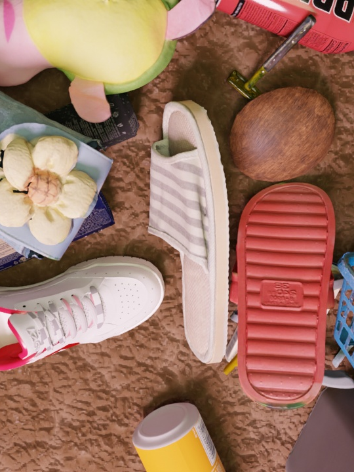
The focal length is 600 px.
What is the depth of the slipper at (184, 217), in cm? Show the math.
Edges: (195, 102), (195, 356)
Actual size parallel to the image plane ≈ 25.5 cm
Size in pixels = 356 - 102 = 254 px
Depth = focal length × actual size / size in pixels = 600 × 25.5 / 254 = 60.2 cm
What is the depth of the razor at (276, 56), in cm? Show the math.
Edges: (230, 84), (315, 20)
Actual size parallel to the image plane ≈ 10.4 cm
Size in pixels = √((315 - 230)² + (84 - 20)²) = 106 px
Depth = focal length × actual size / size in pixels = 600 × 10.4 / 106 = 58.9 cm
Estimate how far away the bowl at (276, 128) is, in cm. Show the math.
Edges: (230, 132), (334, 132)
Actual size parallel to the image plane ≈ 10.6 cm
Size in pixels = 334 - 230 = 104 px
Depth = focal length × actual size / size in pixels = 600 × 10.6 / 104 = 61.2 cm
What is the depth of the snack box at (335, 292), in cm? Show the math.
Edges: (225, 354), (342, 281)
Actual size parallel to the image plane ≈ 15.4 cm
Size in pixels = √((342 - 225)² + (354 - 281)²) = 138 px
Depth = focal length × actual size / size in pixels = 600 × 15.4 / 138 = 67.0 cm
